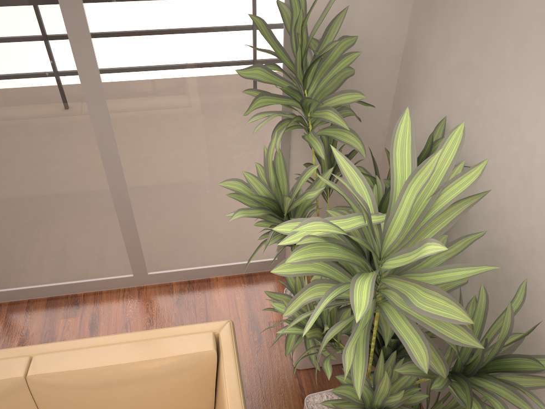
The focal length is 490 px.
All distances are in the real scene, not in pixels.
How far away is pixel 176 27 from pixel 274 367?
1985mm

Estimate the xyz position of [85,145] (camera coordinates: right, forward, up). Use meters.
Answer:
(-1.02, 2.69, 0.32)

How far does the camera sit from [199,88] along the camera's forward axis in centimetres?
261

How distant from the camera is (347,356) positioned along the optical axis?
125cm

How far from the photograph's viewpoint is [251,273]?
141 inches

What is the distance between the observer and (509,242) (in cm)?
187

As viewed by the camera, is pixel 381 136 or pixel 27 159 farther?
pixel 381 136

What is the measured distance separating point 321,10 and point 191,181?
119 centimetres

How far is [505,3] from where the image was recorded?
182 cm

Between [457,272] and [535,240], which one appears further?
[535,240]

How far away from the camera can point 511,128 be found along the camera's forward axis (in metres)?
1.82

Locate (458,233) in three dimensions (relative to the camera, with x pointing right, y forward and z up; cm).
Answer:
(86, 225, -13)

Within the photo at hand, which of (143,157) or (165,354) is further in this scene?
(143,157)

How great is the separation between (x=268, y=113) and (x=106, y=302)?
6.09ft

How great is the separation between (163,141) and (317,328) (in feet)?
4.96

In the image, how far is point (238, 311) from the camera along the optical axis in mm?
3292

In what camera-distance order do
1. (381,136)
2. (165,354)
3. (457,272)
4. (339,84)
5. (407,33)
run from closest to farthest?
(457,272), (165,354), (339,84), (407,33), (381,136)

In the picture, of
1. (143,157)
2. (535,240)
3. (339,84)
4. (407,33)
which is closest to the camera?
(535,240)

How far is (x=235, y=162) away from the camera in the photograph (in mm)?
2935

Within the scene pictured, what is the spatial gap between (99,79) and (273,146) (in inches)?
41.8

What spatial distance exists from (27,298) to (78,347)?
1473mm

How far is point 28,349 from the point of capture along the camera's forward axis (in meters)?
2.12

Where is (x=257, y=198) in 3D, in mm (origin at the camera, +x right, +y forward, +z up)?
(-61, 1959, 23)
